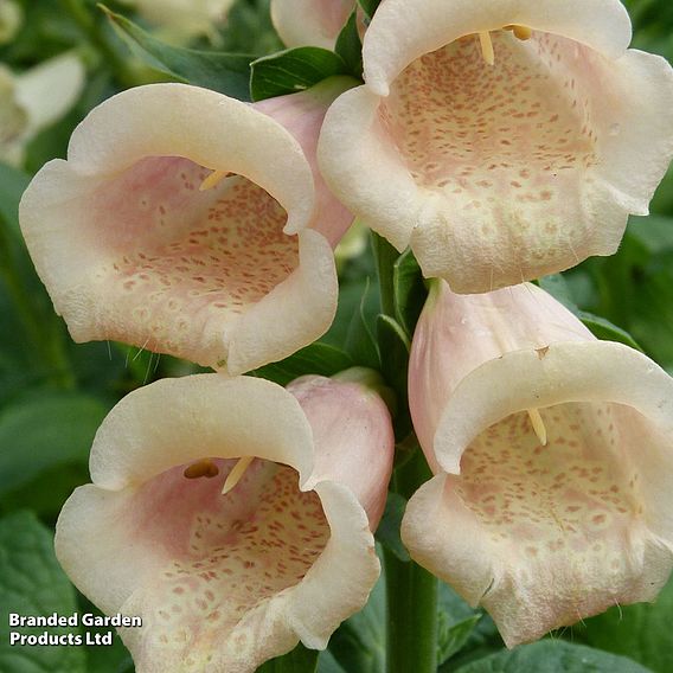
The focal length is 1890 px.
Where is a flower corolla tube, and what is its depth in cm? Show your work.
Location: (192, 225)
Endpoints: (21, 220), (346, 228)
Span in pixels = sqrt((346 - 21)**2 + (228 - 220)**2) = 325 px
Real span ~ 4.1 cm
Depth = focal length * real span / span in pixels = 1890 * 4.1 / 325 = 23.8 cm
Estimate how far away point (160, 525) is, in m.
0.25
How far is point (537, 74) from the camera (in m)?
0.25
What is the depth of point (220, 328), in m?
0.23
